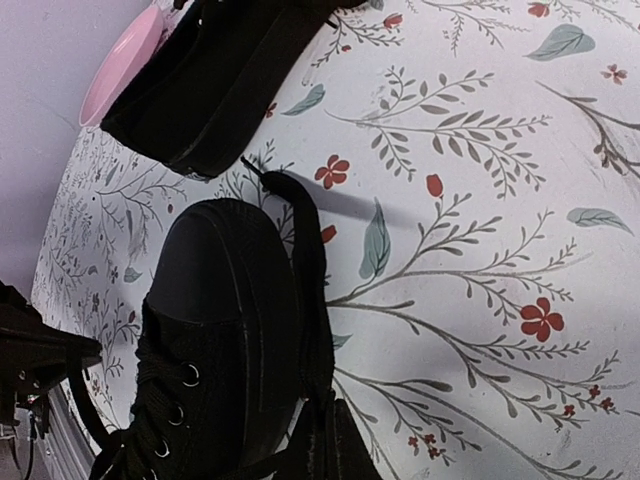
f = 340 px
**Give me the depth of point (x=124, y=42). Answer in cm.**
Approximately 41.5 cm

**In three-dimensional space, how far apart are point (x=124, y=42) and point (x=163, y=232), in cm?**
Approximately 41.5 cm

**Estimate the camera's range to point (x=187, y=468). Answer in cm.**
Approximately 9.9 cm

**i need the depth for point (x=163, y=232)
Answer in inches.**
Approximately 8.6 in

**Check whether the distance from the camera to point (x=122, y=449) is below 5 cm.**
No

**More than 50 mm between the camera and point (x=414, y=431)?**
Yes

